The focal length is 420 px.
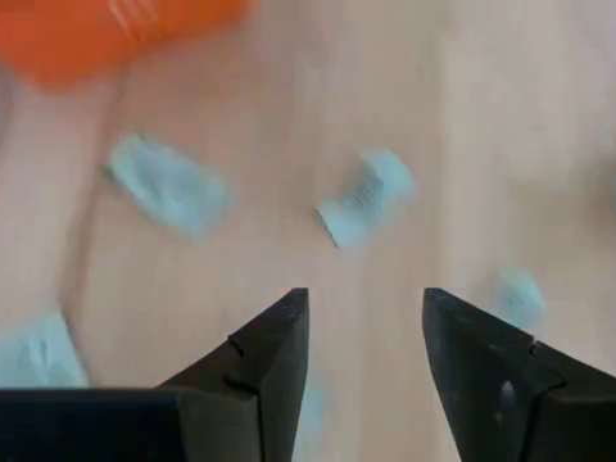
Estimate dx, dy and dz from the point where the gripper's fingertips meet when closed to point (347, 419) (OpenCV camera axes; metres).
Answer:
(0.005, 0.077, 0.103)

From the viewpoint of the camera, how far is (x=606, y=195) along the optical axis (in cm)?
27.2

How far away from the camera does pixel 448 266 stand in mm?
240

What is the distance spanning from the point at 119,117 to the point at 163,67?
0.123 ft

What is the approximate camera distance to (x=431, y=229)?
0.796 feet

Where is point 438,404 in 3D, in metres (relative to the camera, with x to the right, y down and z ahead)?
(0.071, 0.094, 0.222)

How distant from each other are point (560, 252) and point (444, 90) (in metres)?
0.127

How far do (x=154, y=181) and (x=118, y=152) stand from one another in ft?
0.080

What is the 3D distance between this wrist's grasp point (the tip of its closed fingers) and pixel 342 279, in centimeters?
11.8

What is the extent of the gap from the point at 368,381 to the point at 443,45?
218 mm

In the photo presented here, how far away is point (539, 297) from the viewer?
24.7 cm

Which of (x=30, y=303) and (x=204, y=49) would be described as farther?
(x=204, y=49)

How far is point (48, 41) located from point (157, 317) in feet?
0.440

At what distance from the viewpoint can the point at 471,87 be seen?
26.9cm

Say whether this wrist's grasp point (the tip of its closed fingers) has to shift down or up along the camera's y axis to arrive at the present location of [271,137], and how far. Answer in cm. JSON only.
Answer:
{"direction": "up", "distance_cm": 7.1}

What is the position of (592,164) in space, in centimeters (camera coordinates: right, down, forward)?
(19.5, -4.5, 27.5)

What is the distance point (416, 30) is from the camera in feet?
0.889

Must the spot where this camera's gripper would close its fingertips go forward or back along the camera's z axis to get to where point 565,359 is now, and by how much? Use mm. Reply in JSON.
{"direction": "back", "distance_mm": 43}

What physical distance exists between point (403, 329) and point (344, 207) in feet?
0.246

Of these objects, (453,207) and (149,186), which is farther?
(453,207)

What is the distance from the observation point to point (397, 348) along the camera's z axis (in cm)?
22.4

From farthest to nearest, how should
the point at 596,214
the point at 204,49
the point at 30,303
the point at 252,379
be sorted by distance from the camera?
1. the point at 596,214
2. the point at 204,49
3. the point at 30,303
4. the point at 252,379

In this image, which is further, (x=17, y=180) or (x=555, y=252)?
(x=555, y=252)

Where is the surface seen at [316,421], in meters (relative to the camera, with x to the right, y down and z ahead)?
(0.004, 0.096, 0.208)

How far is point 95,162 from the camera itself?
215 mm

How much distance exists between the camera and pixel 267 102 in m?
0.240

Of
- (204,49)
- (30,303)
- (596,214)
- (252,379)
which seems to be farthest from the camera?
(596,214)
